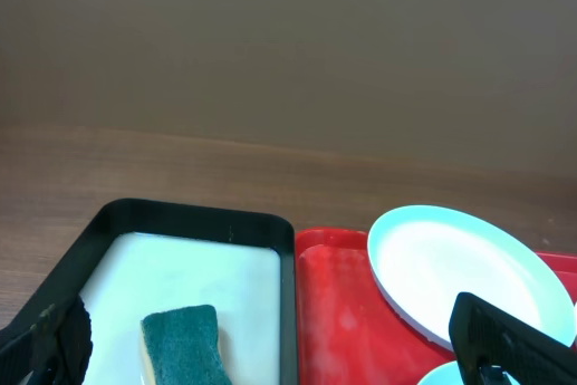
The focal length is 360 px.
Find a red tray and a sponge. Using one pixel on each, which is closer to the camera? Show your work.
Red tray: pixel (361, 346), depth ~ 28.8 cm
Sponge: pixel (179, 330), depth ~ 24.9 cm
Compare the depths: 24.9 < 28.8
Closer: sponge
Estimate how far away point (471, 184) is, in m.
0.579
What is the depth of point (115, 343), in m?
0.265
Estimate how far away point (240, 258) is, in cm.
36.0
